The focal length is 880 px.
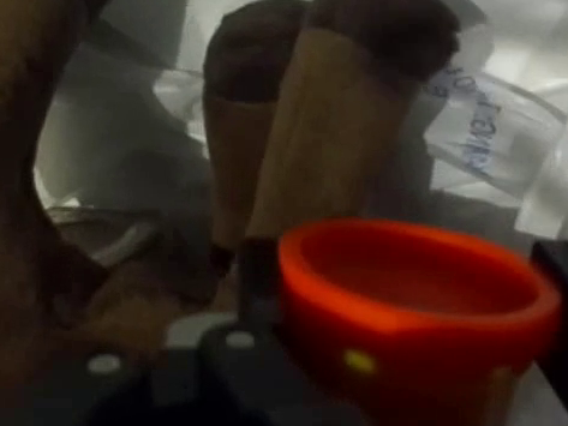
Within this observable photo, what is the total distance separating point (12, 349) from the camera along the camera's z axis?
173 millimetres

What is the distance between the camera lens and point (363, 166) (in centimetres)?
18.2

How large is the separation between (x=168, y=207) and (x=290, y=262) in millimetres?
93

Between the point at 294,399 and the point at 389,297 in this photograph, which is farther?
the point at 389,297

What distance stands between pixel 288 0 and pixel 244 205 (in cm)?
4.8

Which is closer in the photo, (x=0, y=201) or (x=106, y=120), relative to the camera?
(x=0, y=201)

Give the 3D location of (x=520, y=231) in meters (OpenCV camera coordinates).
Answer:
(0.051, 0.004, 0.192)

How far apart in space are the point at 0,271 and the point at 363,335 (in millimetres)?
78

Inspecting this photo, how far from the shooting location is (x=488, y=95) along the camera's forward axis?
191 mm

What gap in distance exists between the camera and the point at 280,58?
189 millimetres

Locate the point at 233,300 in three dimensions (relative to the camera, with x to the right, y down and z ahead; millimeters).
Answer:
(-10, 17, 176)

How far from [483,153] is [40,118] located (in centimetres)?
9.7

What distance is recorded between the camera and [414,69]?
183 mm

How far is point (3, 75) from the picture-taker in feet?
0.586

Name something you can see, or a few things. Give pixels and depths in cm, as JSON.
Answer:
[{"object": "red-lidded cup", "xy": [413, 336], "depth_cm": 13.5}]

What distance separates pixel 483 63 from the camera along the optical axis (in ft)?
0.620

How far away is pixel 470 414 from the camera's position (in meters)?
0.143

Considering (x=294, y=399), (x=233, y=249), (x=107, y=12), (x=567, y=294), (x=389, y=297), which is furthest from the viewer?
(x=107, y=12)
